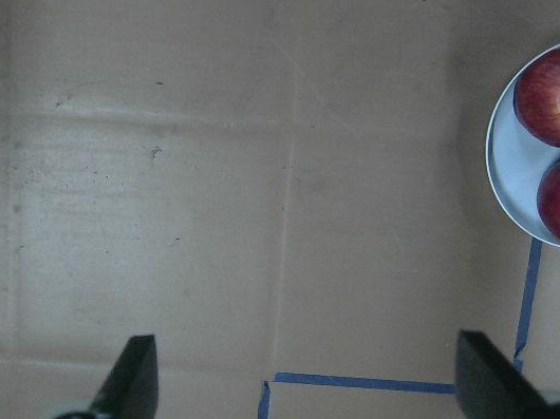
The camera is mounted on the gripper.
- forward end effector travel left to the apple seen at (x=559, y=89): 21.4 centimeters.
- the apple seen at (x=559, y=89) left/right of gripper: Right.
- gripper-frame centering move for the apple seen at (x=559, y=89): Right: 20.2 centimeters; up: 9.6 centimeters.
